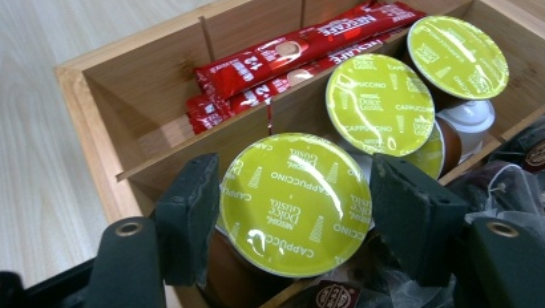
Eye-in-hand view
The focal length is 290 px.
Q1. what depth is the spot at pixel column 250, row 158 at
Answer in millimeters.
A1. About 91 millimeters.

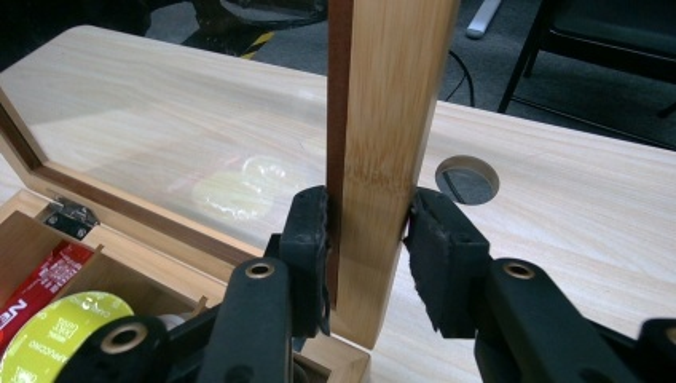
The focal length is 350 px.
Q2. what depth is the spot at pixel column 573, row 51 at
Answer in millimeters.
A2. About 770 millimeters.

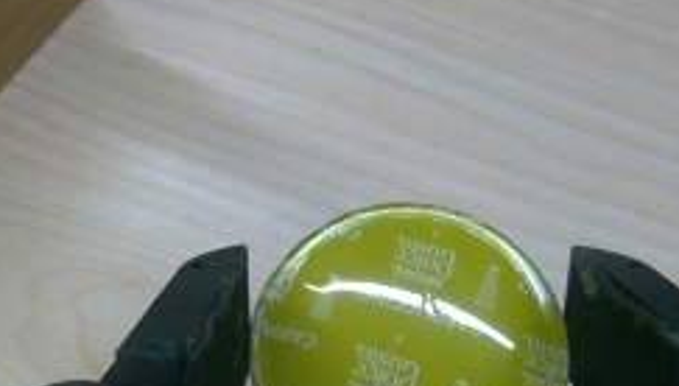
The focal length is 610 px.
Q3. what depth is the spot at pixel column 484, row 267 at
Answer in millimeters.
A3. About 87 millimeters.

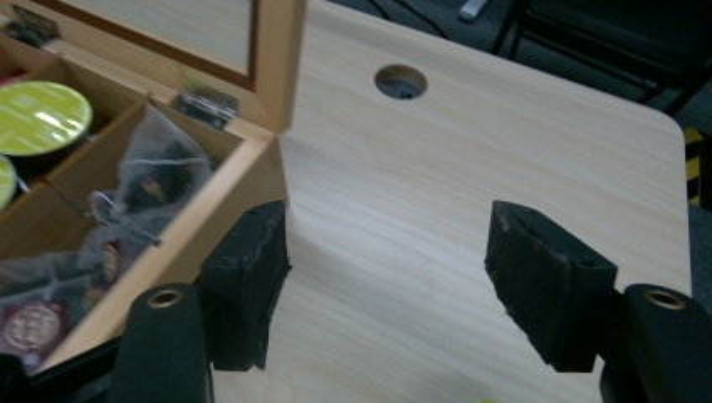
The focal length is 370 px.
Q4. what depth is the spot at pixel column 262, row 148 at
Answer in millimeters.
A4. About 192 millimeters.

